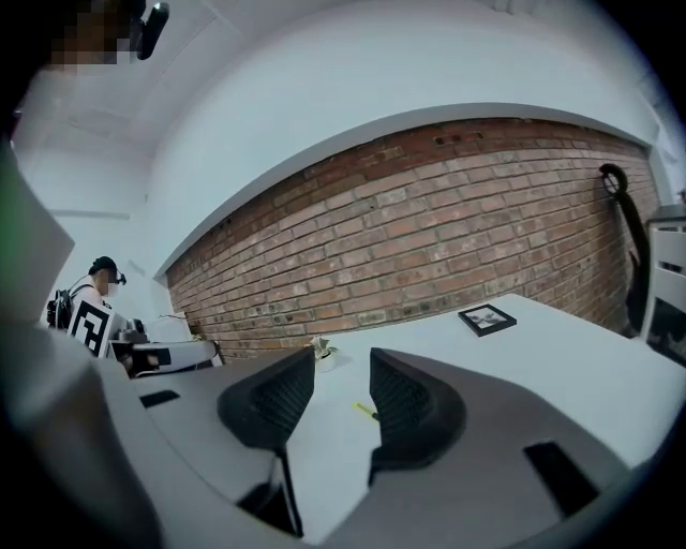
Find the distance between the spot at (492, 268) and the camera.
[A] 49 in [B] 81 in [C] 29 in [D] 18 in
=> [D] 18 in
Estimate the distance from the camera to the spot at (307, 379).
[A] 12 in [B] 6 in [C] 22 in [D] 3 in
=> [D] 3 in
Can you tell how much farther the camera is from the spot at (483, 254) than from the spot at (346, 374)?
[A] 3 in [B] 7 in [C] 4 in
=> [C] 4 in
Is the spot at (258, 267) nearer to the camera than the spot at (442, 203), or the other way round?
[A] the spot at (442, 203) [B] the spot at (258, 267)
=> [A] the spot at (442, 203)
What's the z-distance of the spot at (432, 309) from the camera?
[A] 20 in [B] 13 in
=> [A] 20 in
